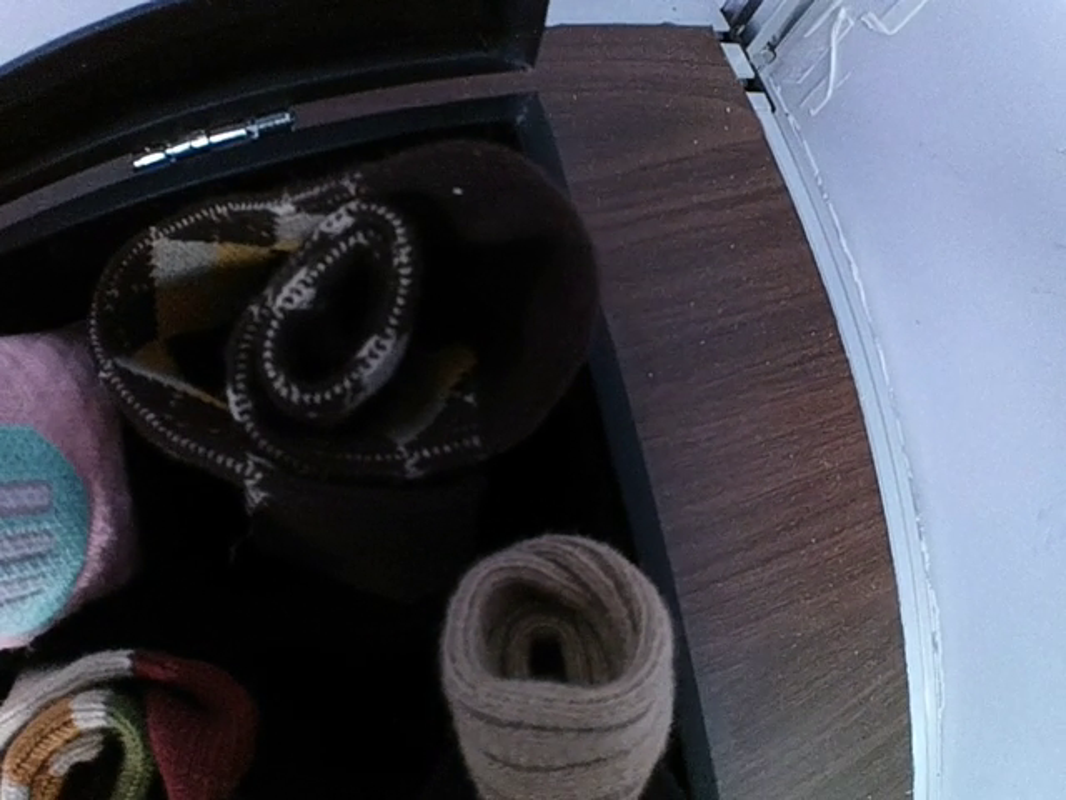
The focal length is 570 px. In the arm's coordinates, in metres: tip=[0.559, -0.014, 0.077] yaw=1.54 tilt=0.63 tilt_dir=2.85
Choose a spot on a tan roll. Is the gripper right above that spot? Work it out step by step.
Tan roll: at (558, 669)
Spot straight below the gripper: (550, 698)
Error right in the image ≈ -0.002 m
Error up in the image ≈ 0.012 m
Image right, in the arm's axes = (cos(yaw), sin(yaw)) = (cos(1.54), sin(1.54)) = (0.031, 1.000)
Image up, in the arm's axes = (-sin(yaw), cos(yaw)) = (-1.000, 0.031)
Move = error right × image right + error up × image up = -0.002 × (0.031, 1.000) + 0.012 × (-1.000, 0.031) = (-0.012, -0.002) m
New position = tip + move = (0.559, -0.014) + (-0.012, -0.002) = (0.547, -0.016) m
Distance to move = √((-0.012)² + (-0.002)²) = 0.012 m
Lined up (within 0.02 m)? 0.012 < 0.02, so yes
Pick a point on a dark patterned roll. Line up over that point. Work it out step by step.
Dark patterned roll: at (352, 334)
Spot straight below the gripper: (550, 698)
Error right in the image ≈ -0.031 m
Error up in the image ≈ 0.059 m
Image right, in the arm's axes = (cos(yaw), sin(yaw)) = (cos(1.54), sin(1.54)) = (0.031, 1.000)
Image up, in the arm's axes = (-sin(yaw), cos(yaw)) = (-1.000, 0.031)
Move = error right × image right + error up × image up = -0.031 × (0.031, 1.000) + 0.059 × (-1.000, 0.031) = (-0.060, -0.029) m
New position = tip + move = (0.559, -0.014) + (-0.060, -0.029) = (0.499, -0.043) m
Distance to move = √((-0.060)² + (-0.029)²) = 0.067 m
Already lined up (within 0.02 m)? 0.067 ≥ 0.02, so no
